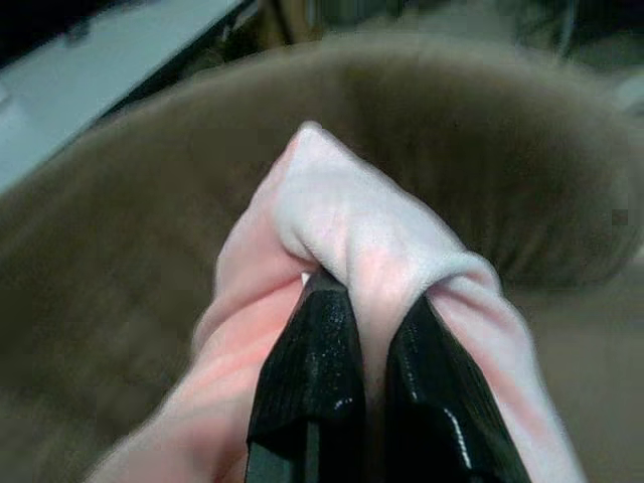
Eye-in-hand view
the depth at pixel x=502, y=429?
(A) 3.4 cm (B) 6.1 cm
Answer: (B)
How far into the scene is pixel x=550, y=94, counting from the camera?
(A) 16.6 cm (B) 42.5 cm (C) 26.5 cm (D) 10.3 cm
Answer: (B)
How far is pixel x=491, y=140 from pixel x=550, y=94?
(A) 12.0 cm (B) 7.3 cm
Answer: (B)
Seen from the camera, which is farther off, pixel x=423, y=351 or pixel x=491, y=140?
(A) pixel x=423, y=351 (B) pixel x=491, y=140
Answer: (B)
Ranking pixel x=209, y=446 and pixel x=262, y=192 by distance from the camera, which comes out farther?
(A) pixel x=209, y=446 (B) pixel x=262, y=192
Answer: (B)
